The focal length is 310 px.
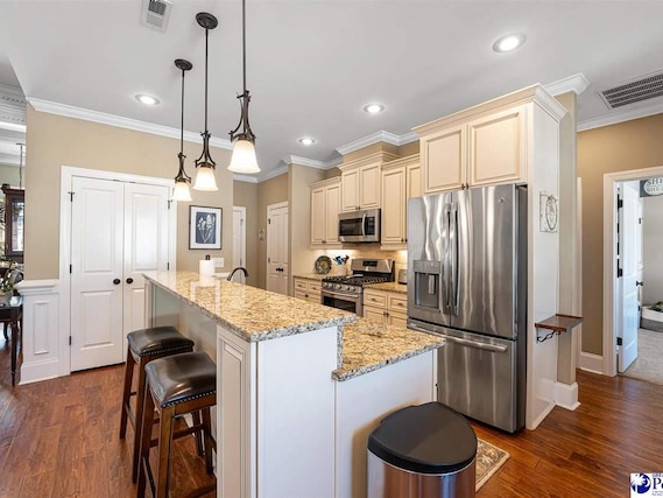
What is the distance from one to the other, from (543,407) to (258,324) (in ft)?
8.57

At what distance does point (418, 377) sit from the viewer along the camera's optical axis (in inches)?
54.5

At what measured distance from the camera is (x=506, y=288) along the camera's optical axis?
220 centimetres

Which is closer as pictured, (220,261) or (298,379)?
(298,379)

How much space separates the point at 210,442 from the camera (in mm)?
1726

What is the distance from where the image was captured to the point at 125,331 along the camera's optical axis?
353cm

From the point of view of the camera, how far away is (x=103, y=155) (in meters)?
3.41

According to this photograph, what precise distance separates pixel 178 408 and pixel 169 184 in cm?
314

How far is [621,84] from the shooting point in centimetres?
264

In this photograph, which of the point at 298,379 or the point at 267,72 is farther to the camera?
the point at 267,72

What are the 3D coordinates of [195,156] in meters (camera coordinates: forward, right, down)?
(4.01, -1.74, -1.18)

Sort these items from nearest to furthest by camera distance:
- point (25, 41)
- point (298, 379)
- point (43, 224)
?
1. point (298, 379)
2. point (25, 41)
3. point (43, 224)

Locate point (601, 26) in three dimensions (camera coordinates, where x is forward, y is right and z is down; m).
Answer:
(1.98, 1.70, -1.40)

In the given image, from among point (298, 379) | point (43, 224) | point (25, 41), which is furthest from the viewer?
point (43, 224)

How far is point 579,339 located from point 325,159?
13.5 ft

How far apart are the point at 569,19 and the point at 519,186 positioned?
3.32ft

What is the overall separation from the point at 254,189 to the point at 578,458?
591 centimetres

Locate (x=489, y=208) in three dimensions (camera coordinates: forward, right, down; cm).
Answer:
(228, 115, -30)

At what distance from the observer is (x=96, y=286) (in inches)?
133

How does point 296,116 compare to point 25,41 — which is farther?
point 296,116

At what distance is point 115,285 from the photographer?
3.47 metres

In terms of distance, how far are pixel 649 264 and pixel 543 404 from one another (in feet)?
16.4

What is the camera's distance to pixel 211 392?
1396 mm
